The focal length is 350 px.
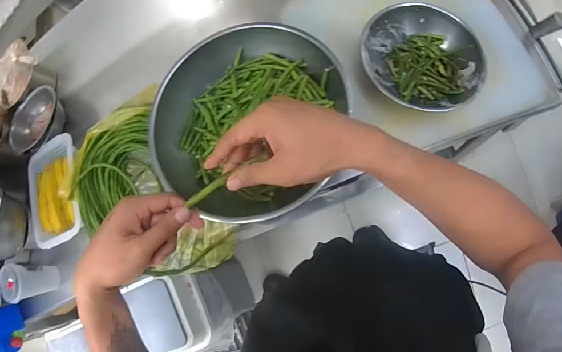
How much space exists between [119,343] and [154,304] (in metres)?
0.569

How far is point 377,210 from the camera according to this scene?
142.0 cm

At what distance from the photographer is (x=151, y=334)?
2.704 ft

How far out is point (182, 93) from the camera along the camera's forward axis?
578 mm

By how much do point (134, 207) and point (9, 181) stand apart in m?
0.626

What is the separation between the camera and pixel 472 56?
470 millimetres

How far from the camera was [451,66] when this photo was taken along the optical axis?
0.495m

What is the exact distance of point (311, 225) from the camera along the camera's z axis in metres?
1.320

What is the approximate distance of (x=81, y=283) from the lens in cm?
29.2

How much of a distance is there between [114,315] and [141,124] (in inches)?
15.90

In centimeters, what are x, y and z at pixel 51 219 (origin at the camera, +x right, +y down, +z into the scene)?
(-48.8, 6.9, 62.7)

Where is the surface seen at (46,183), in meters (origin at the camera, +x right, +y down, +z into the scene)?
(-0.500, -0.009, 0.634)

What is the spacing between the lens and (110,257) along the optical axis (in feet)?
0.968

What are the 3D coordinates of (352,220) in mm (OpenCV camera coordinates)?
(285, 171, 1362)

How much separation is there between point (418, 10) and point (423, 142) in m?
0.223

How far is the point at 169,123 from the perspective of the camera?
22.19 inches
